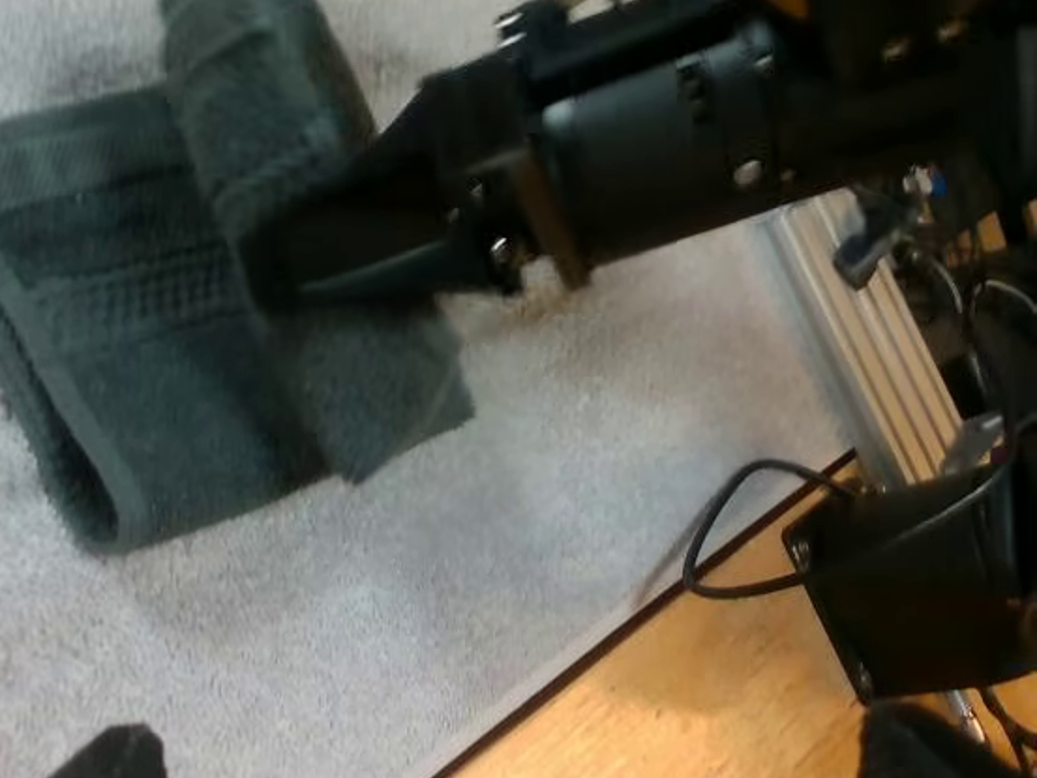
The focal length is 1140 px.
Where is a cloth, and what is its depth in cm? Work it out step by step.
Location: (177, 407)
Endpoints: (106, 99), (304, 484)
Size in pixels = √((304 - 106)² + (484 - 99)²) = 433 px
Physical size ≈ 13.0 cm
Depth = focal length · physical size / size in pixels = 1140 · 13.0 / 433 = 34.2 cm
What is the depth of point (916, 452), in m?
0.510
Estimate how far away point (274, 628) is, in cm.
33.4
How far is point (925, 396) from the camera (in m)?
0.525
